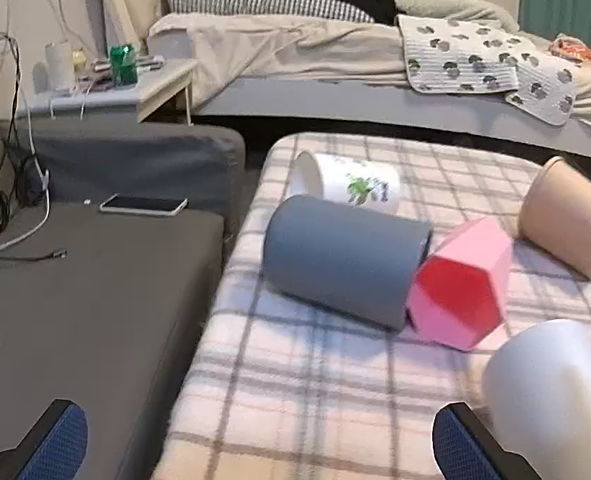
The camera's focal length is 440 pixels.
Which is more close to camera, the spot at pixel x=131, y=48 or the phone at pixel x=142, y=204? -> the phone at pixel x=142, y=204
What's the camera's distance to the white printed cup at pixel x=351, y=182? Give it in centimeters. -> 35.6 cm
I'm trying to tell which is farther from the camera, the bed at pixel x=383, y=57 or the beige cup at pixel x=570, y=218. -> the bed
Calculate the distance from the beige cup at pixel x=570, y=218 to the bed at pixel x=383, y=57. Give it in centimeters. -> 123.1 cm
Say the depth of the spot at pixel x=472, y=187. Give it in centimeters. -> 49.1 cm
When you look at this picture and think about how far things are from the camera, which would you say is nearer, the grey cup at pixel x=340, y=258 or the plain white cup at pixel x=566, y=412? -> the plain white cup
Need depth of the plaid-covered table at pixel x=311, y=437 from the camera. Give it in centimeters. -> 21.5 cm
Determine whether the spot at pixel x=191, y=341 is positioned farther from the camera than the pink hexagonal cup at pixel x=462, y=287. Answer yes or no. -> yes
